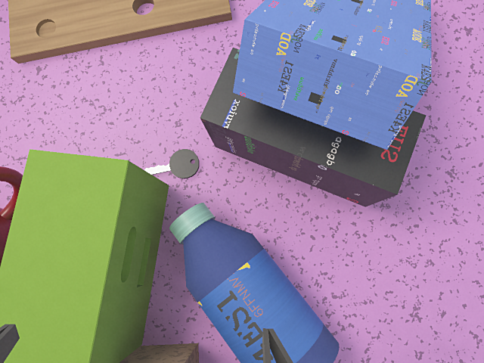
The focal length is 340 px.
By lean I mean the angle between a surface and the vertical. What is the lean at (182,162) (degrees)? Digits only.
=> 90
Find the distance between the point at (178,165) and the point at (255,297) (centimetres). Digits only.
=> 12.4
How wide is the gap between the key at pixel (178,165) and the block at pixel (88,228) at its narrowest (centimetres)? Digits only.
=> 0.6
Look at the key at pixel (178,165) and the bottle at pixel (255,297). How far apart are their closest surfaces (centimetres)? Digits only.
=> 3.3
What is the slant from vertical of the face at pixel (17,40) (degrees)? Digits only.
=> 90
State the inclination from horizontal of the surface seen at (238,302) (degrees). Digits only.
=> 5
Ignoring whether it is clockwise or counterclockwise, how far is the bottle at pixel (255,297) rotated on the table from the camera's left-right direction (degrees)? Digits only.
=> 52
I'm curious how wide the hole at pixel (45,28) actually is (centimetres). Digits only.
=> 1.8
